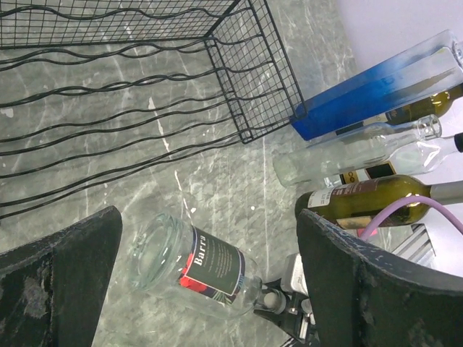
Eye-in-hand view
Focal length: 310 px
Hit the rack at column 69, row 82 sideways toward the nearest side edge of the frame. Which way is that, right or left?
left

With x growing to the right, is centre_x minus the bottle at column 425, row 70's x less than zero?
yes

